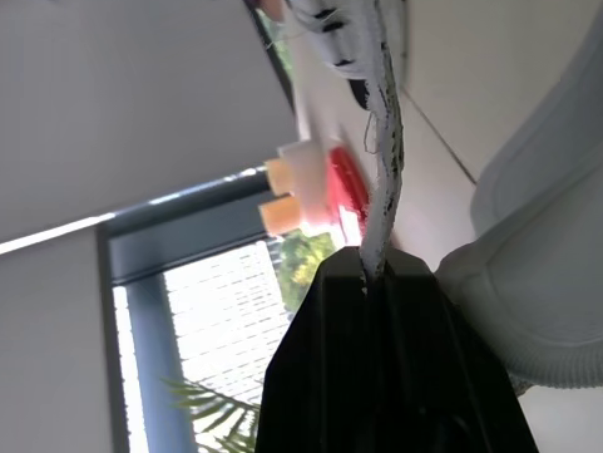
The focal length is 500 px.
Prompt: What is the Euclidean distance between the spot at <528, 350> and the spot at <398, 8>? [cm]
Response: about 27.1 cm

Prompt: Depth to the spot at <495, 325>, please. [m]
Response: about 0.074 m

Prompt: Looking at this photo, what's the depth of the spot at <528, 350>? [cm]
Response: about 7.2 cm

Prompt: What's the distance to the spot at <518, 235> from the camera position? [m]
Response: about 0.083 m

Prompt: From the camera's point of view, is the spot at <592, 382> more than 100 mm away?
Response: nope

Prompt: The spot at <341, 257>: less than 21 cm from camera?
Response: yep

